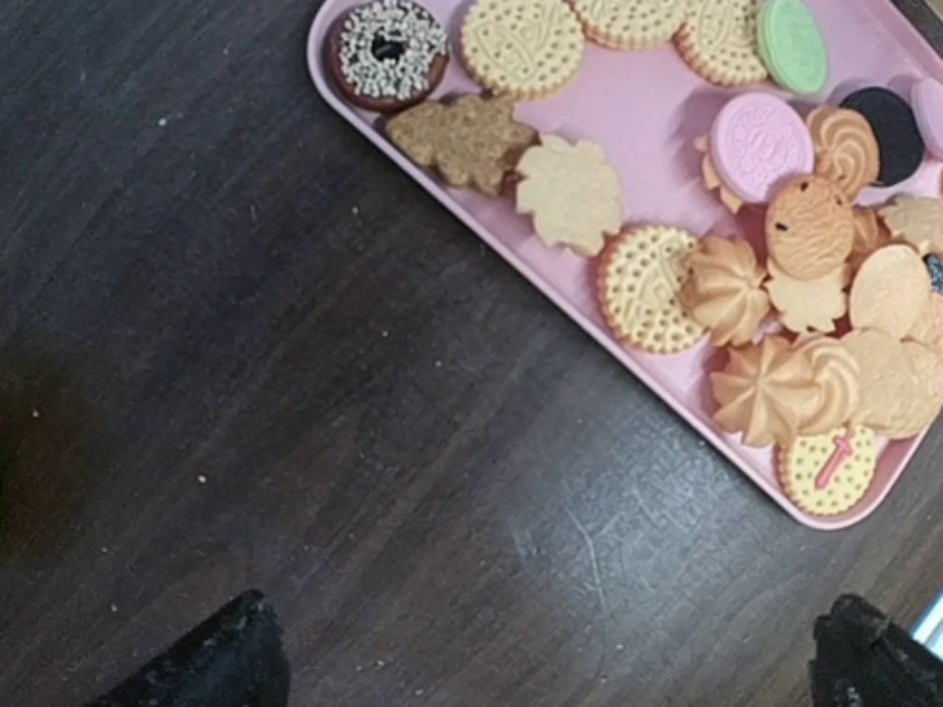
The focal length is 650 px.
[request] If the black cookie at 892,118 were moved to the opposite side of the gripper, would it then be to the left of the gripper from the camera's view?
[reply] Yes.
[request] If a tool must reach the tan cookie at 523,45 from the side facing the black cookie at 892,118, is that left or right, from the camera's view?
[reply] Right.
